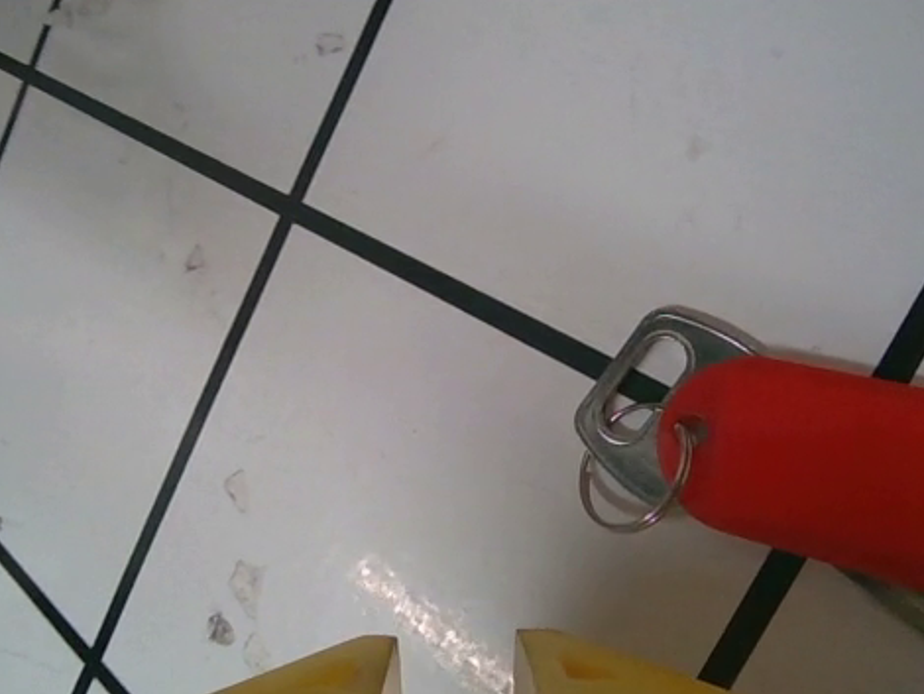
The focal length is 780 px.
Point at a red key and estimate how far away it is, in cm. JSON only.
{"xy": [909, 486], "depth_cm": 8.2}
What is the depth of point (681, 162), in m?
0.11
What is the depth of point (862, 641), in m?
0.09
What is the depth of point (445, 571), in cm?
11.9
